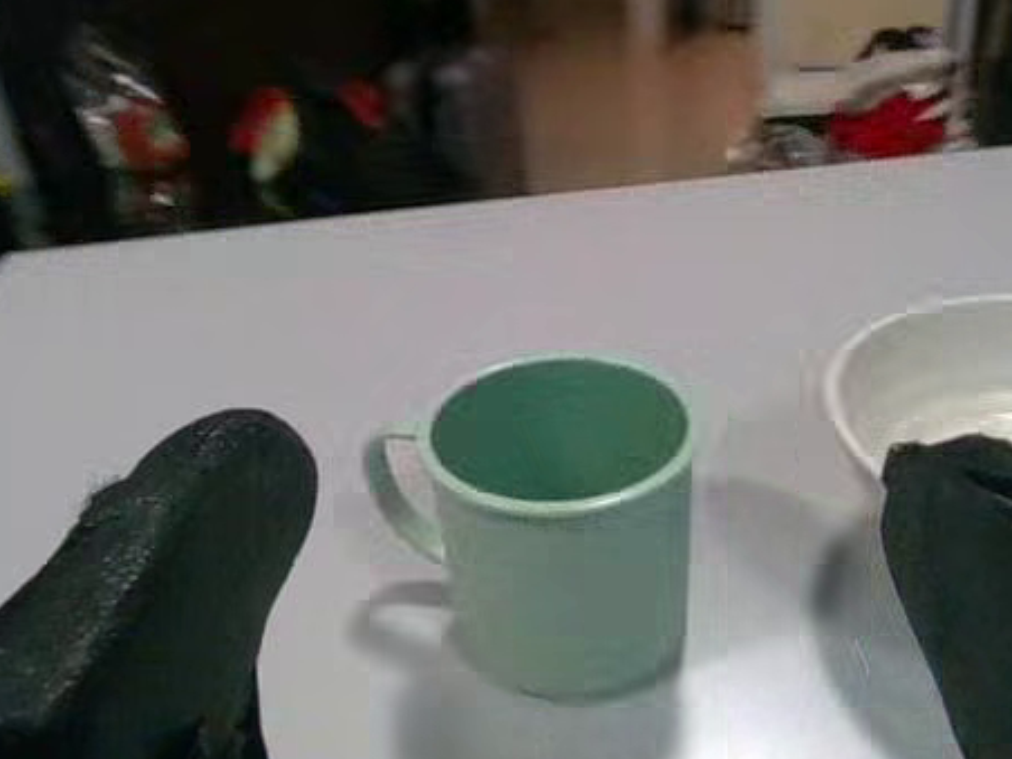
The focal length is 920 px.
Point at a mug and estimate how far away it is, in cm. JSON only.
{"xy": [558, 518], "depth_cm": 24.2}
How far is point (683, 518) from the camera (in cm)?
26.9
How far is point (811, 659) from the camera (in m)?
0.290
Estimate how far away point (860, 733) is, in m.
0.266
